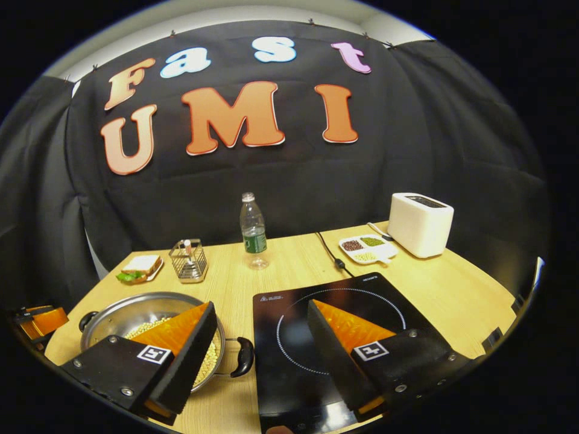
Depth estimate for the cooktop at [287, 337], please. [millimetres] Roughly is fine. Digits only.

238

Determine whether the toaster at [420, 223] is positioned at a distance of less than 200 millimeters from the camera.

No.

How much distance separates the camera from the pot at [137, 316] in millimetres? Roughly is fine. Digits only.

246

distance from camera to the spot at pixel [348, 273] in millimetres? Roughly is fine. Digits only.

436

What distance separates the spot at pixel [326, 291] from the camera in millimetres? Roughly is fine. Digits only.

342

Checking: how far is the toaster at [420, 223] from the spot at pixel [326, 291] in millimetres? Roughly is fine. Digits only.

339

how far apart the spot at pixel [250, 148] and the cooktop at [287, 337]
[millimetres] Roughly is fine. Digits only.

667

